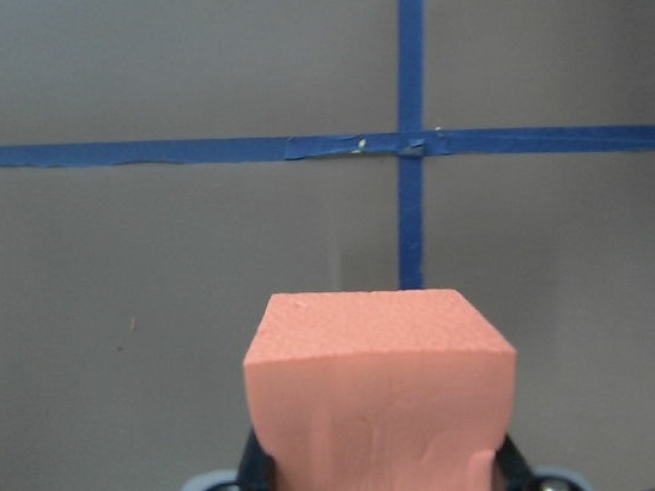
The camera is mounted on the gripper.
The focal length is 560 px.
### What's the depth to point 83,18 (inches)? Digits only.
9.1

### Is the gap between the camera and point 22,437 smaller than 4 inches? True or false?
False

### Distance of point 218,161 from camera < 5 inches? True or false?
False

### Checking: how far is point 117,474 from my camera right now (inches)? Digits only.
9.4

### Guess how far point 352,155 is from the lens. (in inches) Digits only.
8.8

